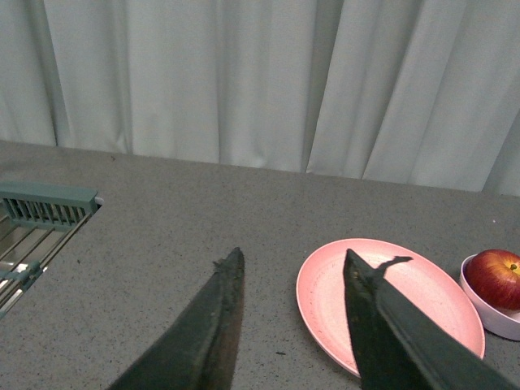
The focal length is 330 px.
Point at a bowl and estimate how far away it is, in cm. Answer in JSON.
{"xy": [502, 324], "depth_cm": 39.1}
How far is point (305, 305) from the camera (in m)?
0.406
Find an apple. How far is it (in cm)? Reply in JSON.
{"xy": [491, 272], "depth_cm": 41.2}
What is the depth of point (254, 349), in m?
0.372
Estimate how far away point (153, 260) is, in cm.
48.6
